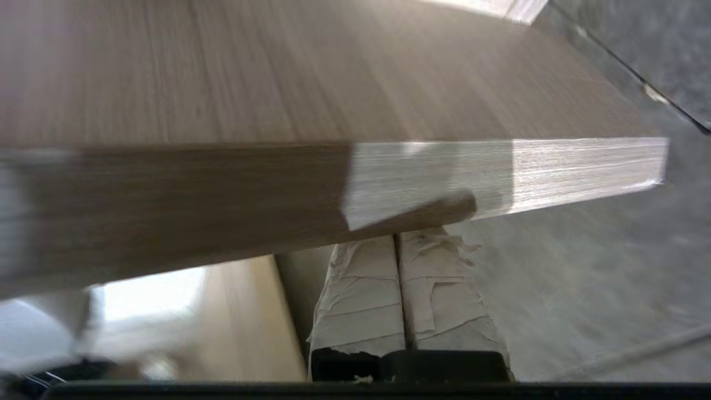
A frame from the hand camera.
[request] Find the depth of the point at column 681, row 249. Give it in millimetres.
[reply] 223 millimetres.
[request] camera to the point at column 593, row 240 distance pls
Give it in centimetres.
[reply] 26.2 centimetres.
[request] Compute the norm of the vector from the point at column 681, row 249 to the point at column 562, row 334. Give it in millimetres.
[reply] 105 millimetres.
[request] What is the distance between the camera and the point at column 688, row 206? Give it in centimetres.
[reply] 21.9 centimetres.
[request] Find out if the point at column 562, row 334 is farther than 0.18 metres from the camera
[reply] Yes.
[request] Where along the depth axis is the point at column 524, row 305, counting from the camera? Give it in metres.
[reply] 0.309 metres.
